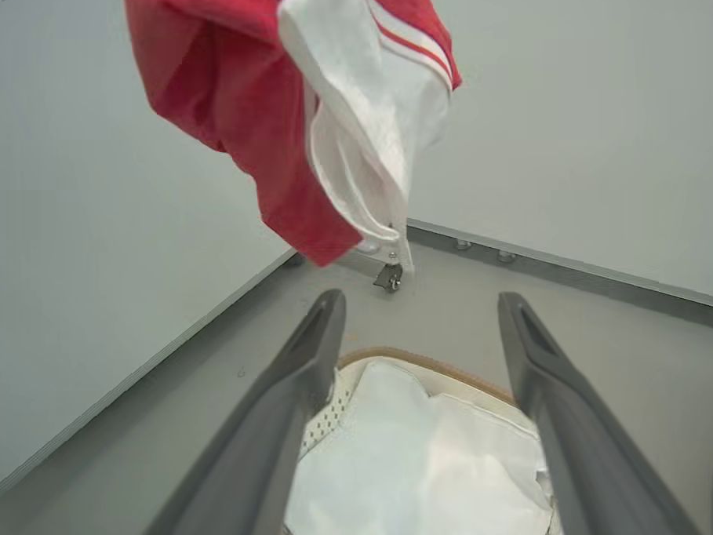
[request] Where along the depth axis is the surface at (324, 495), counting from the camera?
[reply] Approx. 41.9cm.
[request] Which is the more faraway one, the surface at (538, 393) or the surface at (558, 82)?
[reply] The surface at (558, 82).
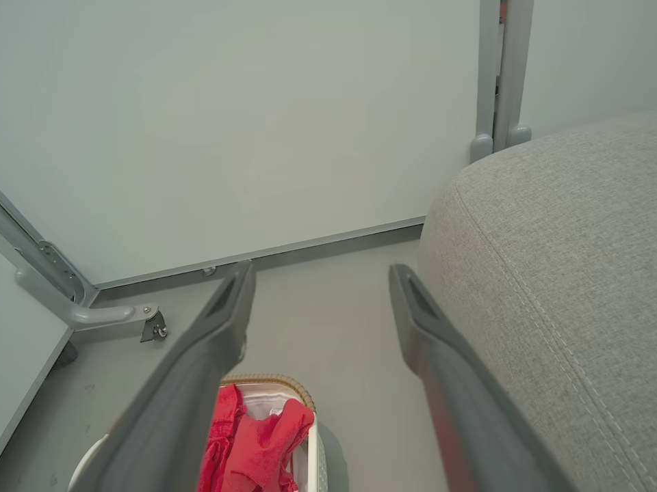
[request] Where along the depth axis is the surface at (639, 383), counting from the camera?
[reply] Approx. 18.0cm.
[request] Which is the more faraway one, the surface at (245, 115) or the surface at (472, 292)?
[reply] The surface at (245, 115).
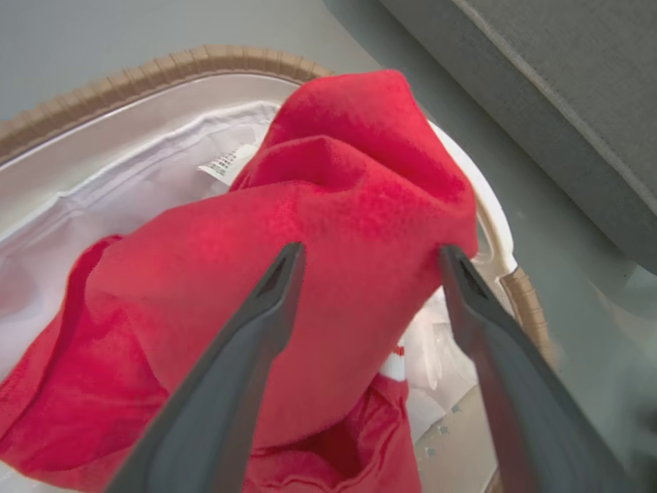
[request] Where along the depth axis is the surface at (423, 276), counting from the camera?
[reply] Approx. 11.0cm.
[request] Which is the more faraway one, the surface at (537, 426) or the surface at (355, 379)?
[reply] The surface at (355, 379).
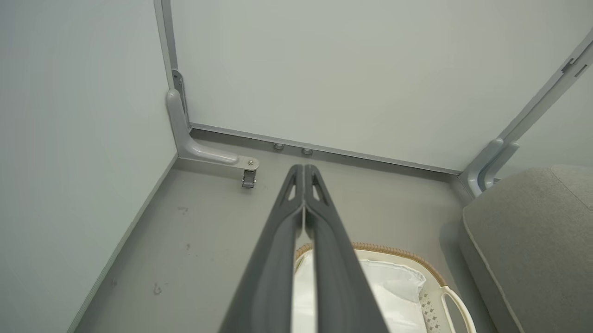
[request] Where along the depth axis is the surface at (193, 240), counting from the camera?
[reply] Approx. 50.0cm.
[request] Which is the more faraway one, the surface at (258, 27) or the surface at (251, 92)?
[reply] The surface at (251, 92).
